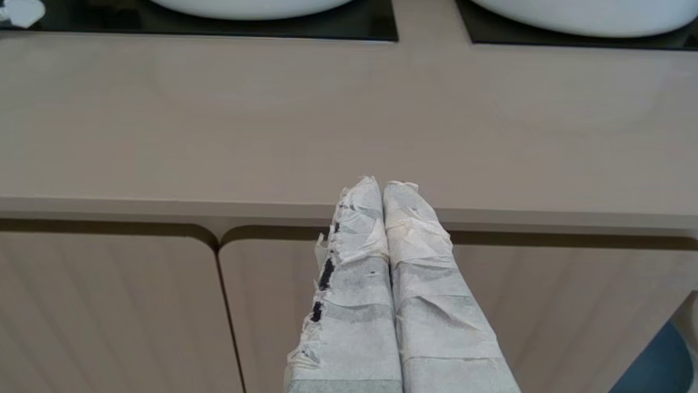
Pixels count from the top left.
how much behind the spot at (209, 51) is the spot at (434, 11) ~10.6 centimetres
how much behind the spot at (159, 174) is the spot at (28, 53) ~14.0 centimetres
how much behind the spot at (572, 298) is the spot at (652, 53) ~14.8 centimetres
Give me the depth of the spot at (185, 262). ~42.0 centimetres
